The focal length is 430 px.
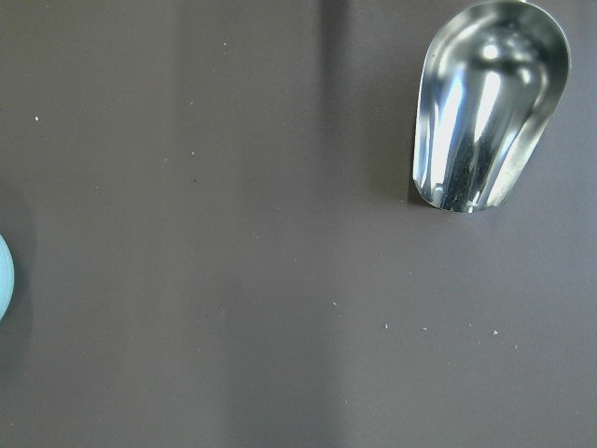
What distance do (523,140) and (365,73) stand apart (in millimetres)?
131

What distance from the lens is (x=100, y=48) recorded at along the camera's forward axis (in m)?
0.375

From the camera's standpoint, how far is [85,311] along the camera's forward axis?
0.362m

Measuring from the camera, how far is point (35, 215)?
0.373m

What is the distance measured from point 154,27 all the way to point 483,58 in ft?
0.887

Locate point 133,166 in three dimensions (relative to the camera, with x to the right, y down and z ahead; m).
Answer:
(-0.140, -0.047, 0.365)

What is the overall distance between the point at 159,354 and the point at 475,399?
0.817 feet

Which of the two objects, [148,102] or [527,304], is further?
[148,102]

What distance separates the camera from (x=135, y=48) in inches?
14.64

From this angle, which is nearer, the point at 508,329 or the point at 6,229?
the point at 508,329

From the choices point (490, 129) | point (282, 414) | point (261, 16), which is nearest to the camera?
point (490, 129)

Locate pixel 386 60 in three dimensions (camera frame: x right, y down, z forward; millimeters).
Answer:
(70, -131, 347)

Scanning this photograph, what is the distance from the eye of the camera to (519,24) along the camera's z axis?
12.07 inches

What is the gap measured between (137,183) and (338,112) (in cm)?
17.8

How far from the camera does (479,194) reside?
32.0 cm

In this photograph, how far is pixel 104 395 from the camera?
0.356 meters

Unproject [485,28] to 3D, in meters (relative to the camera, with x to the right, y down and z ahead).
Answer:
(0.134, -0.140, 0.311)

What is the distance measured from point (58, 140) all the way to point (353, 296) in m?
0.285

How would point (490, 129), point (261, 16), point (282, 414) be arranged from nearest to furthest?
1. point (490, 129)
2. point (282, 414)
3. point (261, 16)

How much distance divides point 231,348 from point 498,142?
0.847 ft

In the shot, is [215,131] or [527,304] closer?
[527,304]

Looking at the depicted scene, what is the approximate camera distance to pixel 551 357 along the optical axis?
320 mm

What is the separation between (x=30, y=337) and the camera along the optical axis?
14.41 inches
